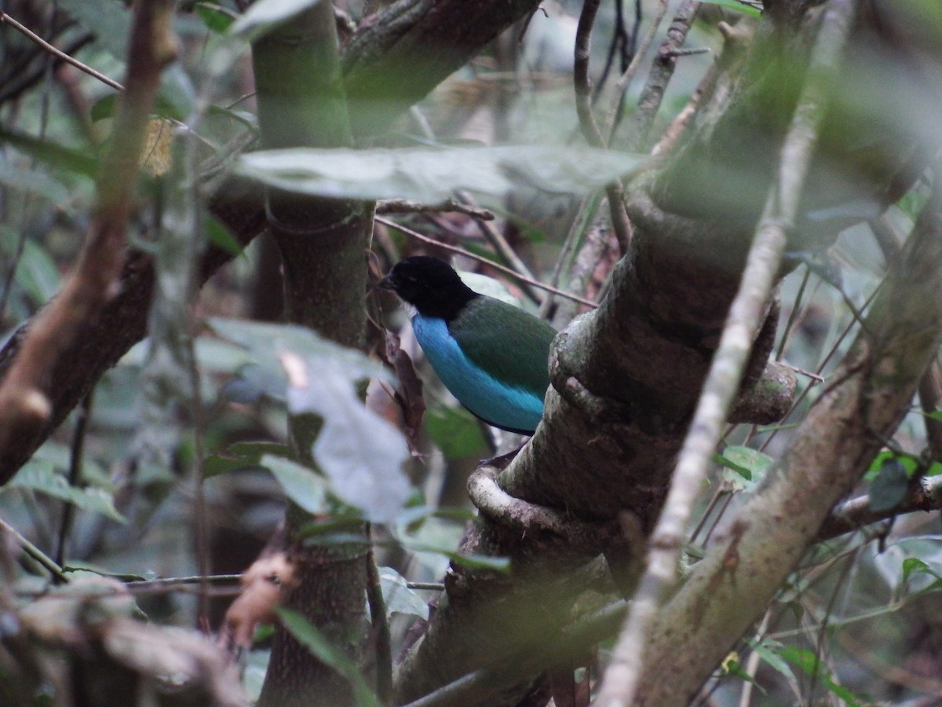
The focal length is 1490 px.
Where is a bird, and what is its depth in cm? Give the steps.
Pixel: (476, 344)
Endpoints: (401, 261), (541, 418)
Apparent span = sqrt((541 - 401)^2 + (418 - 261)^2) = 210 px
Physical span ≈ 13.9 cm
Depth = focal length * physical span / apparent span = 1490 * 13.9 / 210 = 98.6 cm
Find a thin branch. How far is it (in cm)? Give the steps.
Pixel: (480, 259)
Endpoints: (375, 220), (595, 306)
Apparent span = sqrt((595 - 375)^2 + (306 - 220)^2) = 236 px
Physical span ≈ 13.0 cm
Depth = focal length * physical span / apparent span = 1490 * 13.0 / 236 = 82.1 cm
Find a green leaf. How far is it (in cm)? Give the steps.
Pixel: (434, 170)
Endpoints: (239, 170), (640, 161)
Apparent span = sqrt((640 - 239)^2 + (170 - 161)^2) = 401 px
Physical span ≈ 14.0 cm
Depth = focal length * physical span / apparent span = 1490 * 14.0 / 401 = 52.0 cm
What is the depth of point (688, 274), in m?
0.579
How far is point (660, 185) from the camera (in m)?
0.574
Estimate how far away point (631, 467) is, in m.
0.644
